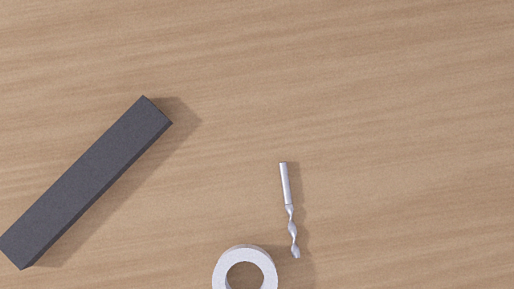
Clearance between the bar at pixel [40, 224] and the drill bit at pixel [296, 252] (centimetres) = 9.8
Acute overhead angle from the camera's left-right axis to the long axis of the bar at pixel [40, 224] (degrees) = 46
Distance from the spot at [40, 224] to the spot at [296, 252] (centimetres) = 21.1
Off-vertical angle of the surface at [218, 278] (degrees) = 90
